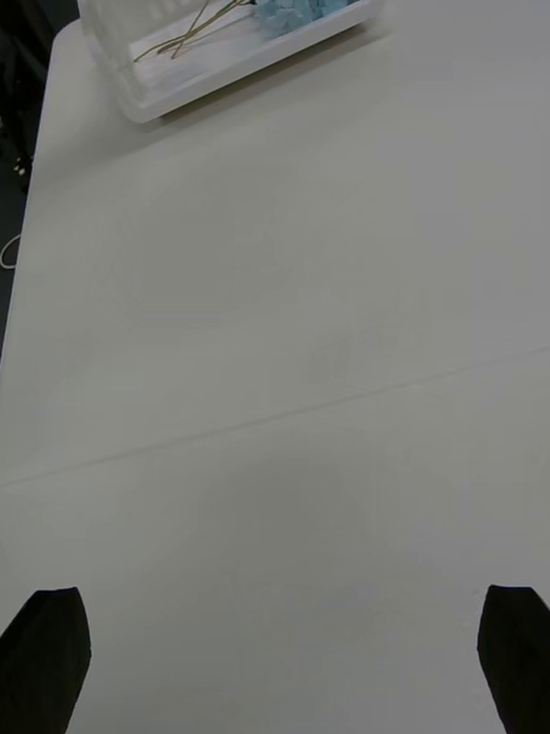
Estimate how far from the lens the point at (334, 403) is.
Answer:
39.3 cm
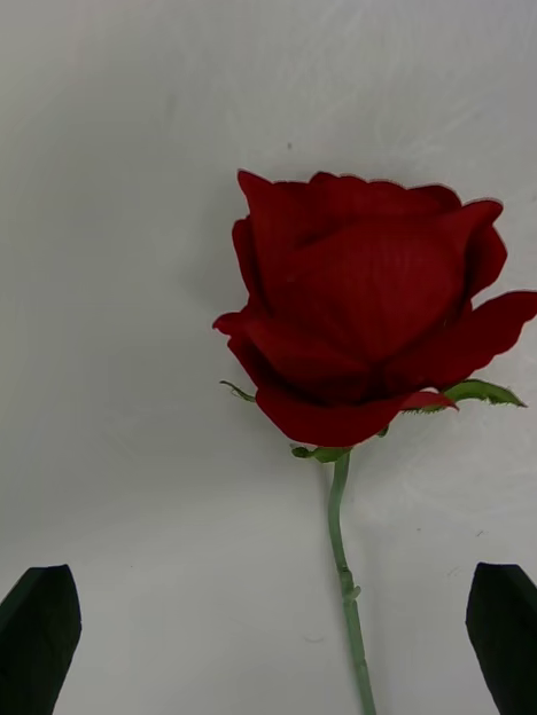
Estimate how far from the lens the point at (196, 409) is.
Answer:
18.0 cm
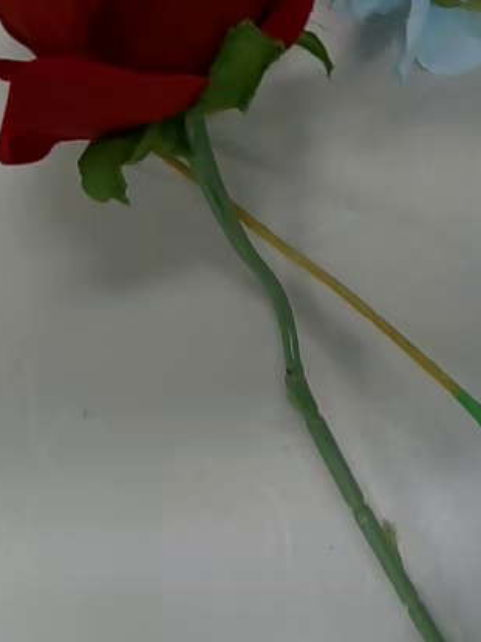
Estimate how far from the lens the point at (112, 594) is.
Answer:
19.7 cm
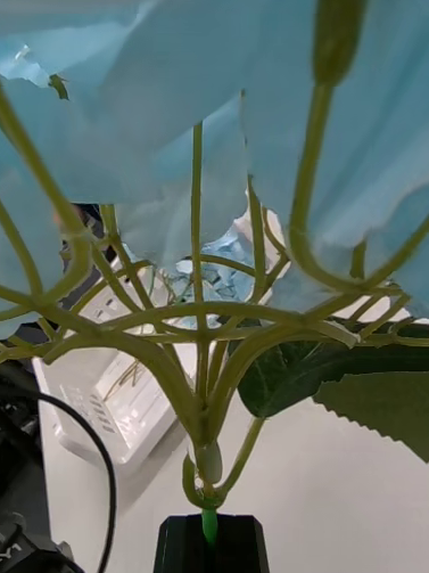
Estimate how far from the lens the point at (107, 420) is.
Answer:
66.0 cm
